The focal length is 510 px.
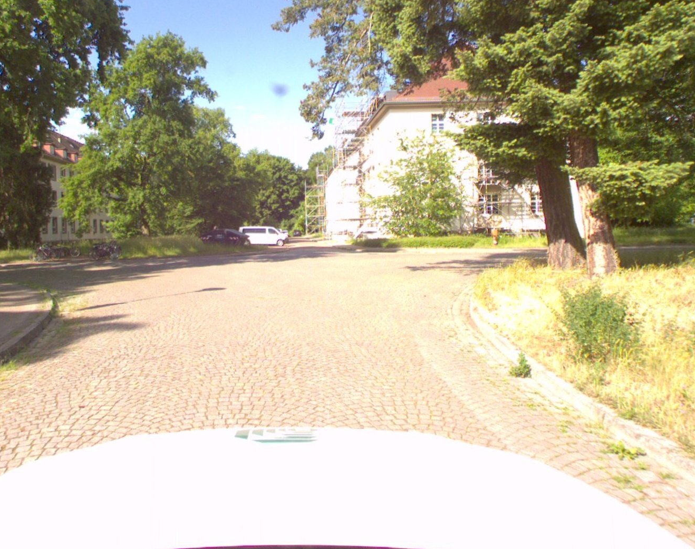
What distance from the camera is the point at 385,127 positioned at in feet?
153

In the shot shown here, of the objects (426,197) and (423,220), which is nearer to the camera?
(423,220)

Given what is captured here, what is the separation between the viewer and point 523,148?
10.6m

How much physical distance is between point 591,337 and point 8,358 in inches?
278

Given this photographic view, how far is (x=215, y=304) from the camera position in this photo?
10.1 meters

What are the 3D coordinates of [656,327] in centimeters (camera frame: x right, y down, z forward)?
(332, 54, 628)

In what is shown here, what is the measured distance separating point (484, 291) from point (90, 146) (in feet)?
152

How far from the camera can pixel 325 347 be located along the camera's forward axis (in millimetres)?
6650

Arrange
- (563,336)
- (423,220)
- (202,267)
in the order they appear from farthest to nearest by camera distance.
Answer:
(423,220) > (202,267) > (563,336)

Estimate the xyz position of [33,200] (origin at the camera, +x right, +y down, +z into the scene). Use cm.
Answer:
(-2291, -528, 3399)

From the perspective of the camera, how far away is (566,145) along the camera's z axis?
1145 centimetres

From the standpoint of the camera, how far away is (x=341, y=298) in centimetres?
1089

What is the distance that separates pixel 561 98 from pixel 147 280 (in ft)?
39.8

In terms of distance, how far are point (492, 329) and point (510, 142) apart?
4664 millimetres

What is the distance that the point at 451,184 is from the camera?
4553 cm

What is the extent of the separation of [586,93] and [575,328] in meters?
5.28

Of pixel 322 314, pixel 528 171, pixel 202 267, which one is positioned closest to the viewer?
pixel 322 314

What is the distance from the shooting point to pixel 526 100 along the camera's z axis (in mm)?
9607

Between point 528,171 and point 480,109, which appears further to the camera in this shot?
point 480,109

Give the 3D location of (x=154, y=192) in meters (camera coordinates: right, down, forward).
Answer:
(-19.55, -8.11, 48.78)

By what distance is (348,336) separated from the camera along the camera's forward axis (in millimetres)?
7289

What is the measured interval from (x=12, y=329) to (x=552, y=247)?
37.0 ft

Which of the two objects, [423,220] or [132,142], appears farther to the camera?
[132,142]
